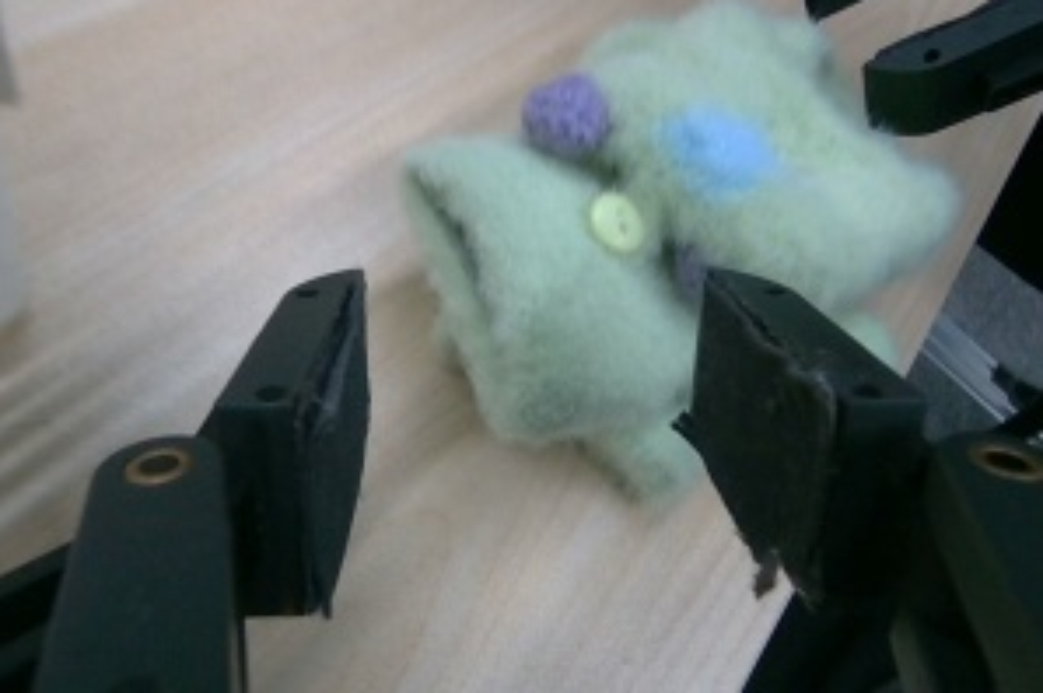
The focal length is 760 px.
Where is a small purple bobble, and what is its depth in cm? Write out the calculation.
Location: (565, 110)
Edge pixels: (523, 115), (607, 115)
Apparent size = 607 - 523 = 84 px
Actual size ≈ 1.5 cm
Distance from the camera = focal length × actual size / apparent size = 760 × 1.5 / 84 = 13.6 cm
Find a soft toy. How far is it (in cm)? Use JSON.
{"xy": [701, 159], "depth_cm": 13.5}
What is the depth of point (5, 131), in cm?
14.4
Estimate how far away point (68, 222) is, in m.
0.139
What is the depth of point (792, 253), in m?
0.130
